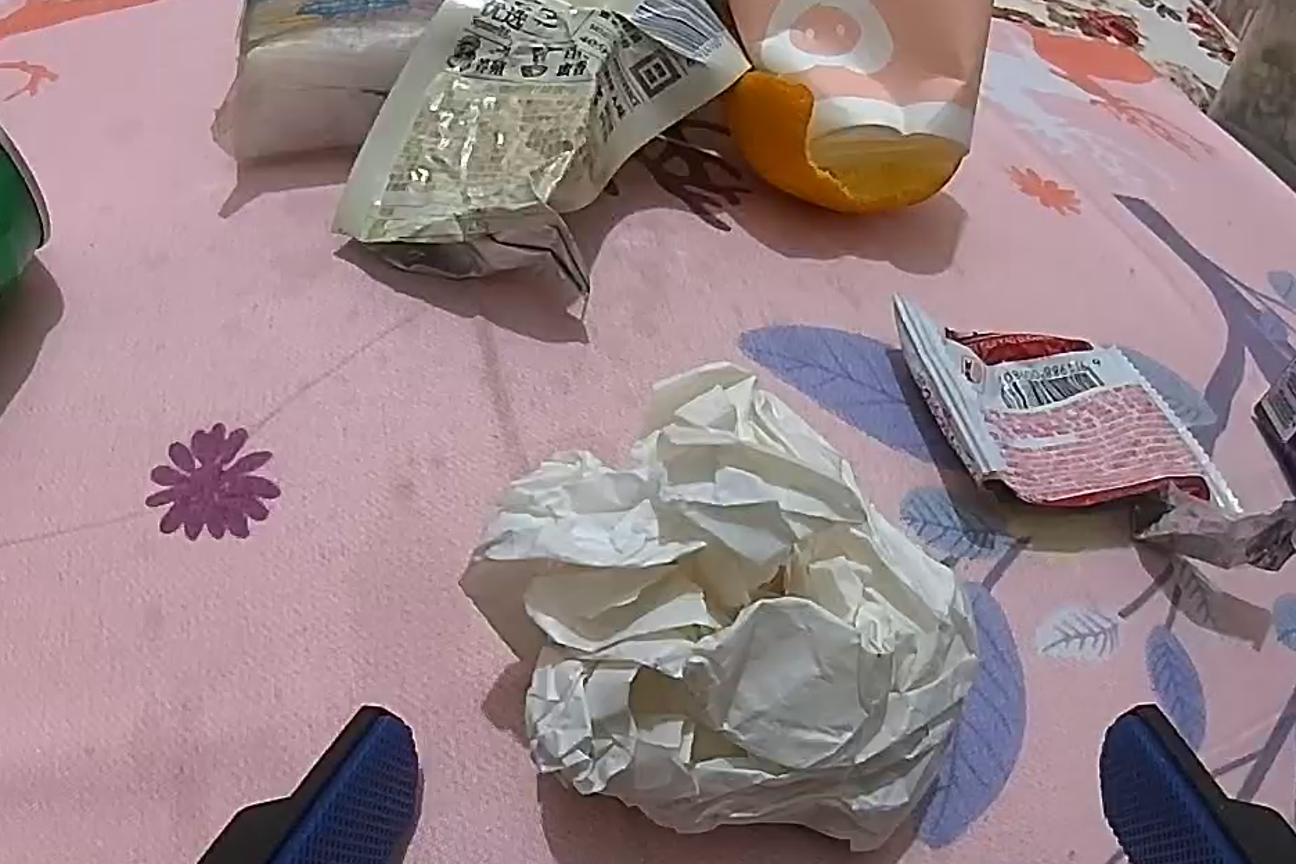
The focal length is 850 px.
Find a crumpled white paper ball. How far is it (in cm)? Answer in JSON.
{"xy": [735, 615], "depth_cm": 10.9}
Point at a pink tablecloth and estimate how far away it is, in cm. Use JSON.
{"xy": [99, 670], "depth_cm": 10.3}
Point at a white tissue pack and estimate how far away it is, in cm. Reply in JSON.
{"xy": [320, 47], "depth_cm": 17.3}
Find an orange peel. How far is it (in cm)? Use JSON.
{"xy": [832, 172], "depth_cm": 21.7}
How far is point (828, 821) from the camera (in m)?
0.117
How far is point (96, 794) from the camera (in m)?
0.092
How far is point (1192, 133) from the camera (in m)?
0.474
